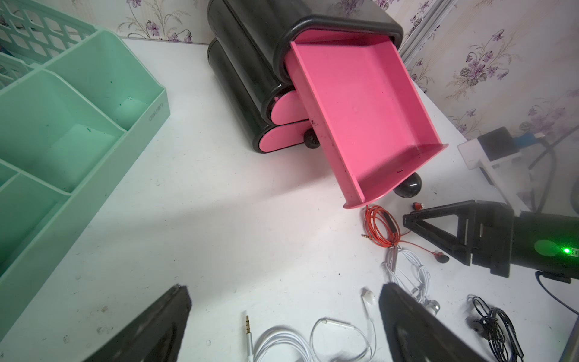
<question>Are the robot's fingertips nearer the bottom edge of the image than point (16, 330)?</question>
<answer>no</answer>
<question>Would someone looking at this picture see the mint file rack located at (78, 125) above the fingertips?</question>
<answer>yes</answer>
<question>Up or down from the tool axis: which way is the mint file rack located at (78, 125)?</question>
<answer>up</answer>
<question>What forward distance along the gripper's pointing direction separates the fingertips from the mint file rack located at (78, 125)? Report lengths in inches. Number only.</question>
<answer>6.5</answer>
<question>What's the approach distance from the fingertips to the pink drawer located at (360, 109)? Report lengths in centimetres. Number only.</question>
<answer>19.3</answer>
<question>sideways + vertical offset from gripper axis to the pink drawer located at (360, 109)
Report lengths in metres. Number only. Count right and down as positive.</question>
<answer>(0.090, -0.047)</answer>
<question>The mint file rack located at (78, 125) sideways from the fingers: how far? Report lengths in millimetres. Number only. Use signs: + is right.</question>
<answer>-232</answer>
